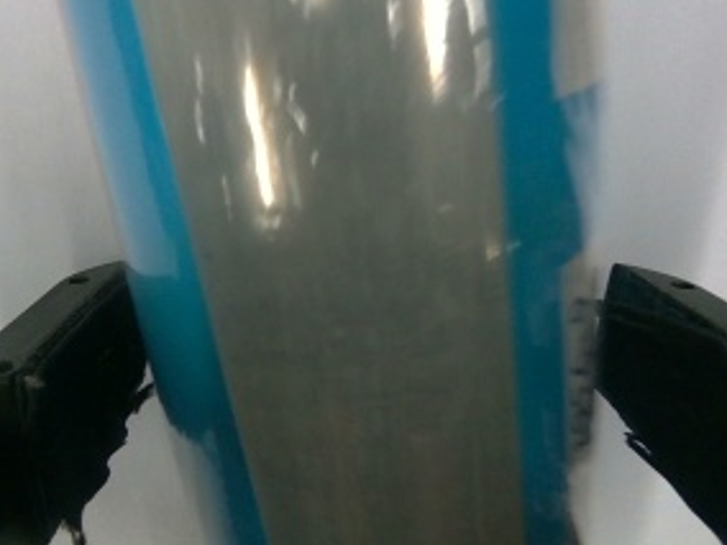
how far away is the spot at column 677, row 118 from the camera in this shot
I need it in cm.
12.8 centimeters
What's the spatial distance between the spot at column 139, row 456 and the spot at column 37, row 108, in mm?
67 millimeters
